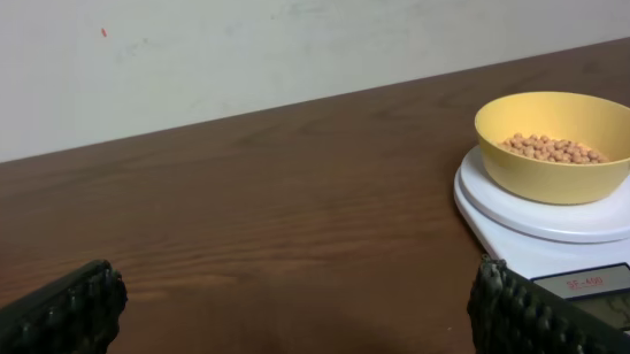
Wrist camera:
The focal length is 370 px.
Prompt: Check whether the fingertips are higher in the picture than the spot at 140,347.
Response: Yes.

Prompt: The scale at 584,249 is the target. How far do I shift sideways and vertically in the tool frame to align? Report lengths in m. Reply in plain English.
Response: The alignment correction needed for the scale at 584,249 in the tool frame is 0.203 metres to the right and 0.104 metres down.

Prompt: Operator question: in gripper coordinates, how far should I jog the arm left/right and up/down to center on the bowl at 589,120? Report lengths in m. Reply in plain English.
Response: The alignment correction needed for the bowl at 589,120 in the end effector's frame is 0.250 metres to the right and 0.042 metres down.

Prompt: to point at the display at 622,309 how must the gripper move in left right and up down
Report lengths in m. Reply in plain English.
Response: Before approaching the display at 622,309, the arm must first move 0.200 metres to the right and 0.114 metres down.

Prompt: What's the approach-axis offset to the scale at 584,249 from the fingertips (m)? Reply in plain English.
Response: In the gripper's forward direction, the gap from the tips to the scale at 584,249 measures 0.134 metres.

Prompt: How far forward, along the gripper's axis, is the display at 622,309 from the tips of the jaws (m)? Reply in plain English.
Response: The display at 622,309 lies ahead of the gripper tips, along the gripper axis, by 0.091 metres.

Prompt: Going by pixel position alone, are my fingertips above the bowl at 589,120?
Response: No.

